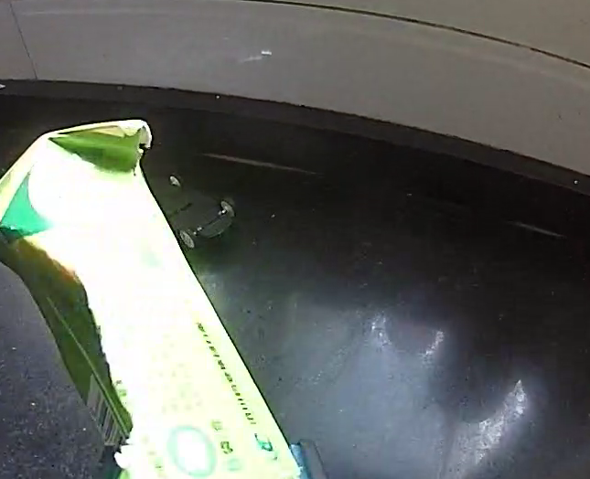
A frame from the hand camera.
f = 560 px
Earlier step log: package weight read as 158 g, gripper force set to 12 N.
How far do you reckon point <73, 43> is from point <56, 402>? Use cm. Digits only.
25.0

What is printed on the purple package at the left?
The package is green and white, not purple; its print is mostly unreadable.

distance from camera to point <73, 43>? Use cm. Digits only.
36.1

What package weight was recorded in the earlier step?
The recorded package weight was 158 g.

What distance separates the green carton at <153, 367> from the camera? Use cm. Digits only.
10.1

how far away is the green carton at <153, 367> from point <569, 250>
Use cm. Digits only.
31.4

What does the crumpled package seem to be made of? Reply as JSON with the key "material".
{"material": "thin cardboard or plastic packaging"}

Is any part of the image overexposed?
Yes, the package is washed out.

